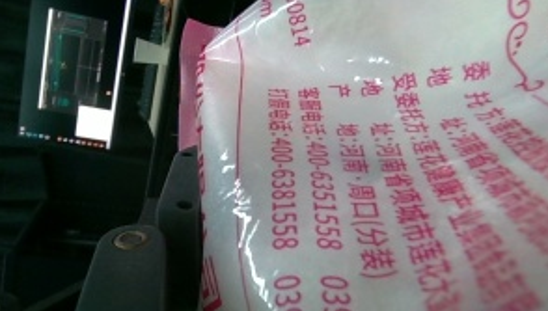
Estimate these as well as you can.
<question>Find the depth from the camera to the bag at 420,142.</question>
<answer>10.2 centimeters</answer>
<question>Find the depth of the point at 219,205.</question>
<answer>8.6 centimeters</answer>
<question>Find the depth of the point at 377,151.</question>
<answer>10.0 centimeters</answer>
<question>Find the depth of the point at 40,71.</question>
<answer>152.6 centimeters</answer>
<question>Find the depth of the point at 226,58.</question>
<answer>13.4 centimeters</answer>
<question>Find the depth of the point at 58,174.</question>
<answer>173.1 centimeters</answer>
